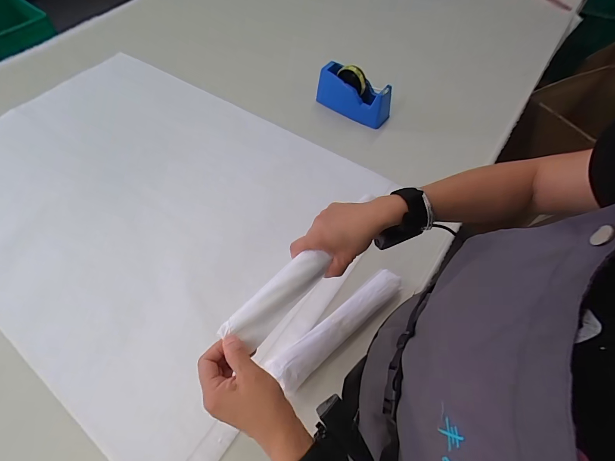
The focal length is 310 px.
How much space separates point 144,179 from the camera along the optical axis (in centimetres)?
73.1

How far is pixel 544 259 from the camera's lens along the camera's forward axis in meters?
0.21

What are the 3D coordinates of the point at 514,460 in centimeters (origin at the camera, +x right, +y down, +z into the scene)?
(10.7, 11.9, 15.7)

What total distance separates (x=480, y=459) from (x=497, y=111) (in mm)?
1471

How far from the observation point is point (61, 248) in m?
0.66

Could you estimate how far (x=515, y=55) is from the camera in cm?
120.8

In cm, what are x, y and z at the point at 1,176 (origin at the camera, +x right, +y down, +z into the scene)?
(-81.3, -14.5, 81.1)

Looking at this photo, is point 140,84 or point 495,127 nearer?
point 140,84

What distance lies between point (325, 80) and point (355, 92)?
0.291ft

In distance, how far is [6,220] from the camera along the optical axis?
2.362 feet

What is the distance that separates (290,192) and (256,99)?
711 millimetres

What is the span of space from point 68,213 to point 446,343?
0.82m

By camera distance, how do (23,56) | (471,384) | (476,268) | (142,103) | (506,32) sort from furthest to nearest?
1. (506,32)
2. (23,56)
3. (142,103)
4. (476,268)
5. (471,384)

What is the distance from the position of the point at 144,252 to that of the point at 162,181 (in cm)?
19.3

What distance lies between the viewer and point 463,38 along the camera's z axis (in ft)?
3.96

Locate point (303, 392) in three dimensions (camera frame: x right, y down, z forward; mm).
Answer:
(-6, 269, 507)

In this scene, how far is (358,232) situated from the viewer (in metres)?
0.39

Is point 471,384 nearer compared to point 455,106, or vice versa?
point 471,384

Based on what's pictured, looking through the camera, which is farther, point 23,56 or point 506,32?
point 506,32

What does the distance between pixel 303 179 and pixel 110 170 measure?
479 millimetres

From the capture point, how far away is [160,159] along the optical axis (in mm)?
757

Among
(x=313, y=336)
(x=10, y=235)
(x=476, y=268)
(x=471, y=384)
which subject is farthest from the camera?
(x=10, y=235)

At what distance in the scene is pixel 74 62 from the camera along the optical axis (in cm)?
113.1
